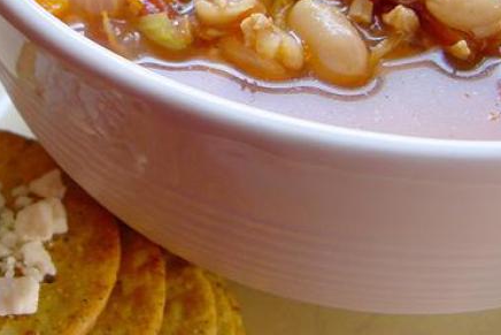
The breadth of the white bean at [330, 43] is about 0.8 centimeters.
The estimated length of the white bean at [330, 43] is 1.5 centimeters.
